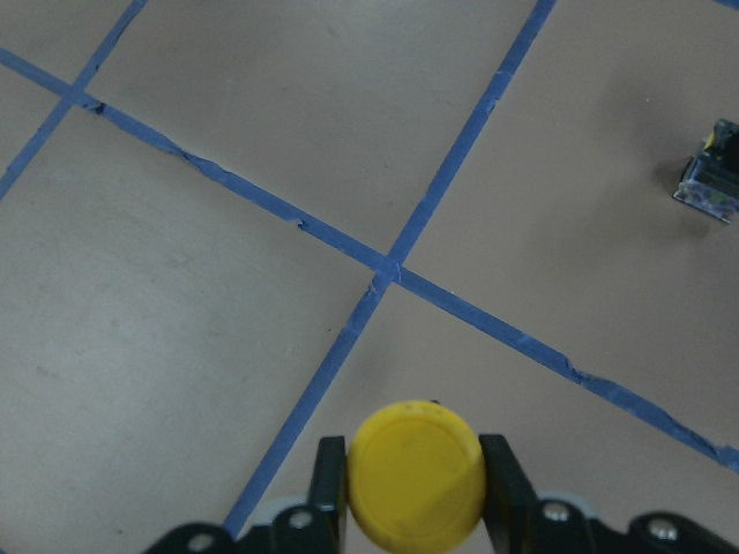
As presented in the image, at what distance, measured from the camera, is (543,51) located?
0.315 meters

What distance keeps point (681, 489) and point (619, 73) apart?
0.739 feet

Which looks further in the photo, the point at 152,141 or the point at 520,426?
the point at 152,141

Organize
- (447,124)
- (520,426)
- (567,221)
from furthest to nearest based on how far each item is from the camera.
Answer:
(447,124) → (567,221) → (520,426)

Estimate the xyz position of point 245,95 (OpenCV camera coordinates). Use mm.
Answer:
(-81, -110, 330)

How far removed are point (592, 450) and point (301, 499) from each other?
147 millimetres

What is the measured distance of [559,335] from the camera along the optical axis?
0.277 meters

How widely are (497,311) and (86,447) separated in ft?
0.770

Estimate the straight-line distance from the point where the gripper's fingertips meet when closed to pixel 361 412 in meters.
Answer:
0.121

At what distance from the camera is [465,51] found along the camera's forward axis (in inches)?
12.62

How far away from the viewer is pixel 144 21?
0.352 m

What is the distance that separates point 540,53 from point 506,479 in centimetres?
26.6

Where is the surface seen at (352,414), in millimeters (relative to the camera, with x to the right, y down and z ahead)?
(-12, 74, 279)

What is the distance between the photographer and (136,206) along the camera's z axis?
32.1 cm

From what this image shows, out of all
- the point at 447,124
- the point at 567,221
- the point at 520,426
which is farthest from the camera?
the point at 447,124

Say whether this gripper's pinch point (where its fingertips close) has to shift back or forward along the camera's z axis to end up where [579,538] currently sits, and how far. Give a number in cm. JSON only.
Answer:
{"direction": "back", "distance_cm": 5.5}

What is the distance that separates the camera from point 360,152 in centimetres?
31.3

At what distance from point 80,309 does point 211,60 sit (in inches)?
6.80

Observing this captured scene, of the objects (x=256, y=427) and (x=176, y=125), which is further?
(x=176, y=125)

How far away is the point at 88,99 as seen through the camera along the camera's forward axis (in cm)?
34.2

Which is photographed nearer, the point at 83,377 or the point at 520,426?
the point at 520,426

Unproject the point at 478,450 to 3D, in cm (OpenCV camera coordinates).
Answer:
(2.8, 4.8, 14.4)

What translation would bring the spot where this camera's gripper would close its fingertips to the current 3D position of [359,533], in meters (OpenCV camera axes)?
(-0.019, 0.070, 0.107)

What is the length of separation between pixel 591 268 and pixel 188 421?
0.231 metres

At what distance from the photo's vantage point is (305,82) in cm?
32.8

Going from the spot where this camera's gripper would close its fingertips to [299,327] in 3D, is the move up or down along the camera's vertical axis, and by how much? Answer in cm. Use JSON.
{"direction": "up", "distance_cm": 3.1}

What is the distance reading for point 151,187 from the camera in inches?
12.70
